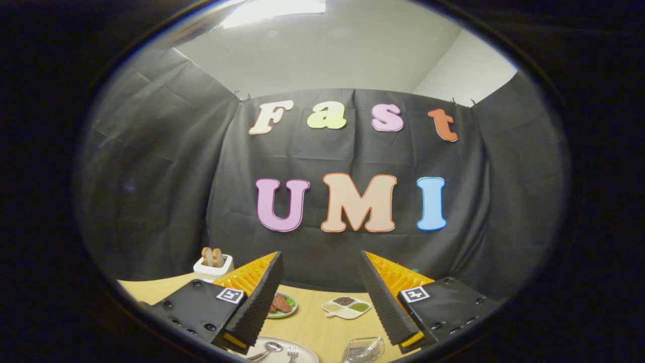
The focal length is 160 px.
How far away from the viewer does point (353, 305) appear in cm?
49.1

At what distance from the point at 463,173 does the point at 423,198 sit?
32.9cm

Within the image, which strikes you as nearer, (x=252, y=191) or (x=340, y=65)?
(x=252, y=191)

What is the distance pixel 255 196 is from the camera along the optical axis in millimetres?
876

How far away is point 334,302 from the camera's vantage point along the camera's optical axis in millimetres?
526

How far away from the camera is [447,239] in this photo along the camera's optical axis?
2.077ft

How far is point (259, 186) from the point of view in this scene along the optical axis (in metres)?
0.871

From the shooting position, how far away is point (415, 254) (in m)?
0.668

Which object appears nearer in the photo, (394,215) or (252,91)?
(394,215)

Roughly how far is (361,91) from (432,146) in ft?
2.158

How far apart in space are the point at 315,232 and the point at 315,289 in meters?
0.364

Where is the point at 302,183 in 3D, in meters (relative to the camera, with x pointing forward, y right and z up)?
(0.845, -0.121, 0.028)

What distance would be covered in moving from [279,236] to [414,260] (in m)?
0.712

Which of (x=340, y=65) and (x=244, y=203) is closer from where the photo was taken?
(x=244, y=203)

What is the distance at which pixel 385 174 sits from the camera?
2.598 ft

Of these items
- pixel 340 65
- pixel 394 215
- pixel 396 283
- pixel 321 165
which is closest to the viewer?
pixel 396 283

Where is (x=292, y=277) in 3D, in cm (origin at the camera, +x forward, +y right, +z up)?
(75.3, -17.9, -55.0)

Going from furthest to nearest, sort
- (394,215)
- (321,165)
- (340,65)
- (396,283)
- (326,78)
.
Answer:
(326,78) > (340,65) > (321,165) > (394,215) > (396,283)

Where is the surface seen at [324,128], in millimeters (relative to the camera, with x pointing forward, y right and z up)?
(918, -7, 404)

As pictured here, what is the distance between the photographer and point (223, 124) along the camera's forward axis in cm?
100.8

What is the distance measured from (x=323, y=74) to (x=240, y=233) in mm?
2110

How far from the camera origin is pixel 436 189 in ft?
2.330

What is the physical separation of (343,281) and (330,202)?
0.477m
